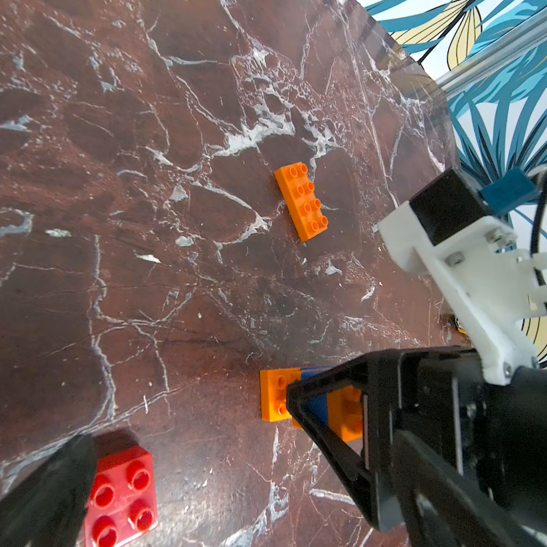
### Give the end-effector-frame move to the red brick seen at (122,492), all three parts. Measure in millimeters.
54 left, then 60 down, then 21 forward

